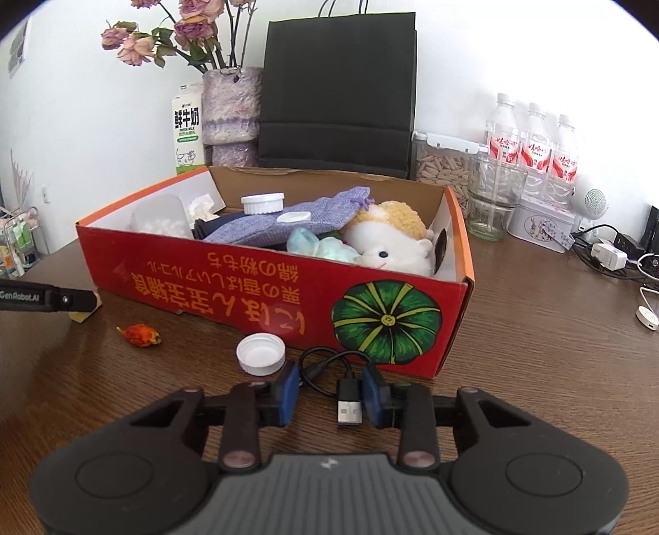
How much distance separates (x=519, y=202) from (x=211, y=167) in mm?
454

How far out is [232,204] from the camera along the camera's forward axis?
1.338 feet

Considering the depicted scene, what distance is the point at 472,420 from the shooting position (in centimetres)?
6.9

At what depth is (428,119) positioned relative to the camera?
18.48 inches

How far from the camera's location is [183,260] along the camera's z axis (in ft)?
0.60

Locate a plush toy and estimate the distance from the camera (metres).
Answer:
[391, 243], 0.228 metres

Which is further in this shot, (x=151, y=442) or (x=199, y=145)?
(x=199, y=145)

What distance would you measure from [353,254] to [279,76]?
0.41 metres

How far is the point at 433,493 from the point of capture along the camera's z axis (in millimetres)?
45

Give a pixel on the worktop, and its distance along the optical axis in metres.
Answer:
[536,350], 0.200 metres

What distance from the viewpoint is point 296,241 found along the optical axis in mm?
177

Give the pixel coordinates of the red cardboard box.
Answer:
[264,288]

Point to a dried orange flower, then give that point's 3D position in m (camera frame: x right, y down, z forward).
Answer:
(140, 336), at (-0.134, 0.027, 0.185)

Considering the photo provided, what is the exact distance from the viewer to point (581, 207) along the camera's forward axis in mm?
394

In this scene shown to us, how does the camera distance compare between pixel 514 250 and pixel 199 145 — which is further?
pixel 199 145

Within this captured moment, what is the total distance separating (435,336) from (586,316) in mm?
228

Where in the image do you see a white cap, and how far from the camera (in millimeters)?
(260, 353), 182 millimeters

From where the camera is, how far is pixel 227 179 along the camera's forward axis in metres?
0.39

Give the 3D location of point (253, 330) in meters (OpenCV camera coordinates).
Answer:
(-0.052, 0.022, 0.199)

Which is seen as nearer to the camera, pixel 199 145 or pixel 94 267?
pixel 94 267

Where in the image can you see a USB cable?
(350, 395)

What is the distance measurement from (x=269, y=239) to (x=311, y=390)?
0.304 ft

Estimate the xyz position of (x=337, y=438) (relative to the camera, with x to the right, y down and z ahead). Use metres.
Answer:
(0.004, 0.072, 0.145)
